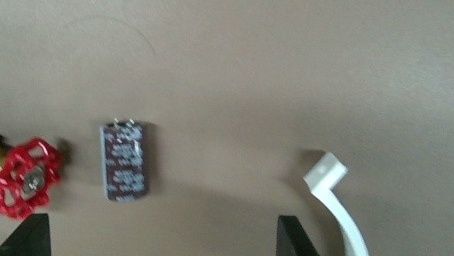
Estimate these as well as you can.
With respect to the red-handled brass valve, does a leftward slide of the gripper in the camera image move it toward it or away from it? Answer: toward it
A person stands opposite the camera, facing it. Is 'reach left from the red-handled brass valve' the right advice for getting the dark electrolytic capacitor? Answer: yes
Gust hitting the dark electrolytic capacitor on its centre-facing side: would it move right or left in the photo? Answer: left
